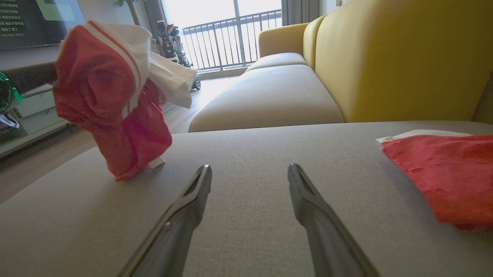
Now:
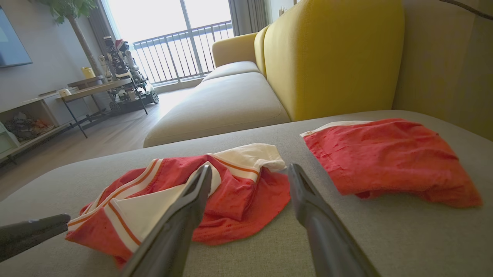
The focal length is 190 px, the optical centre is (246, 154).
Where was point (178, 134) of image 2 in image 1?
[223, 122]
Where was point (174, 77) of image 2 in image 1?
[217, 64]
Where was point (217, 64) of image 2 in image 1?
[261, 54]
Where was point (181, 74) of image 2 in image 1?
[225, 62]
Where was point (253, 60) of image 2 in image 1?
[300, 51]
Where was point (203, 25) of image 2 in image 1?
[252, 13]
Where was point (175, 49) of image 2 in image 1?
[221, 37]
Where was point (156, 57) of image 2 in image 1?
[202, 44]
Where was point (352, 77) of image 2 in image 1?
[430, 78]
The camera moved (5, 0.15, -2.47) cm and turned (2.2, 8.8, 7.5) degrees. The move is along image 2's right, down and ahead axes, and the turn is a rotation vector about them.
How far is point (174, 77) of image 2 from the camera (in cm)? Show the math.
In image 1: (217, 64)
Lens distortion: small
Without the rotation = (217, 64) rotated by (-2.2, -8.8, -7.5) degrees = (176, 76)
Disparity in x = 176 − 174 = 2 px, too small to triangulate
Depth by eye ≈ 395.7 cm
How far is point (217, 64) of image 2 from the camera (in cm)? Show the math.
In image 1: (261, 54)
Lens distortion: small
Without the rotation = (261, 54) rotated by (-2.2, -8.8, -7.5) degrees = (219, 63)
Disparity in x = 219 − 217 = 2 px, too small to triangulate
Depth by eye ≈ 282.2 cm
